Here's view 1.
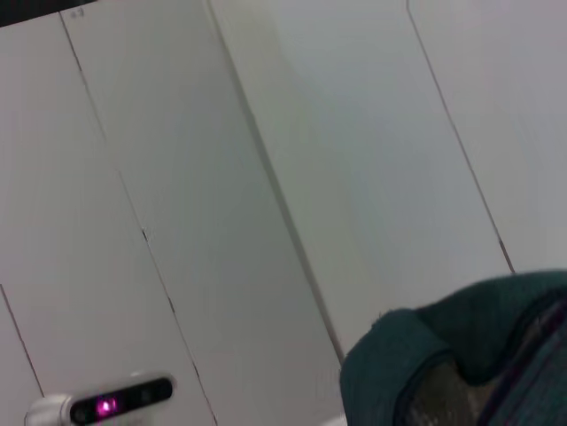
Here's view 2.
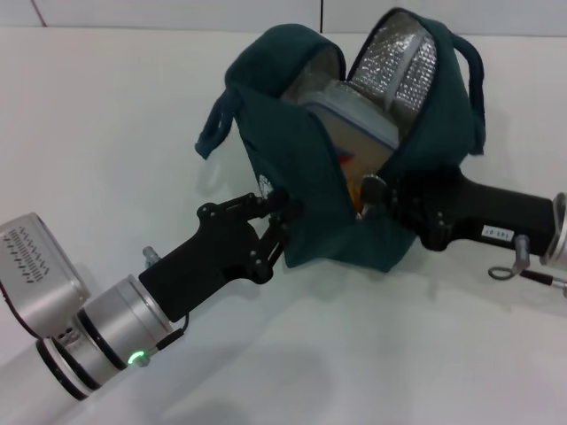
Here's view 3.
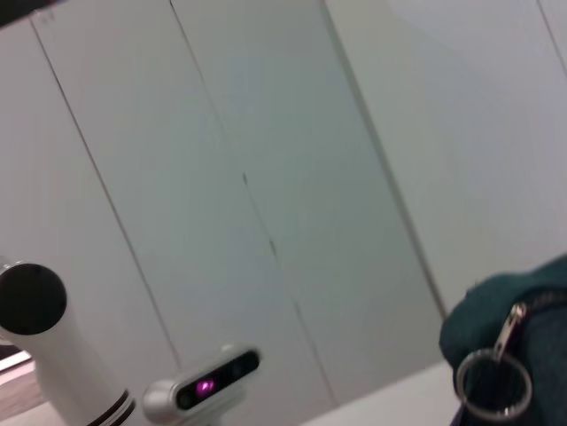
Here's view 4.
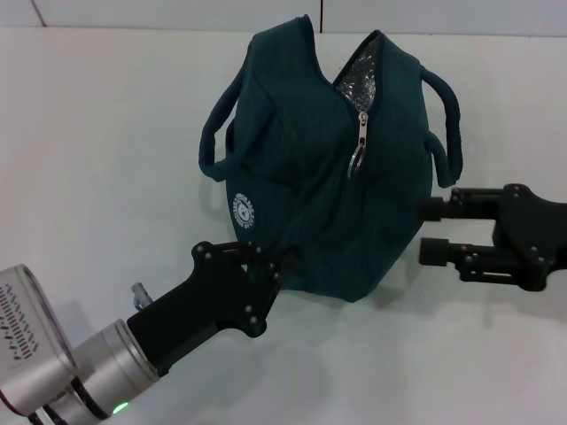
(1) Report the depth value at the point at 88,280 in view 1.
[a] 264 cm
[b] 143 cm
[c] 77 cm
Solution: [b]
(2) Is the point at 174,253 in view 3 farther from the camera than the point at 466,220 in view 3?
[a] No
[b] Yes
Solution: [b]
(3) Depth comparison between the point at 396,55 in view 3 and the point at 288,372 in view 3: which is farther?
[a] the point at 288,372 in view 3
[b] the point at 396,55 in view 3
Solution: [a]
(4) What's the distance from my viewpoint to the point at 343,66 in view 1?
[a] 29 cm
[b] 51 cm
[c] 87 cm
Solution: [c]
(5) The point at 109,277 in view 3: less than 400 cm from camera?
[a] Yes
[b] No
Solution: [a]
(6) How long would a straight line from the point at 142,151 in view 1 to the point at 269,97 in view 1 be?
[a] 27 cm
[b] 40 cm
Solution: [b]
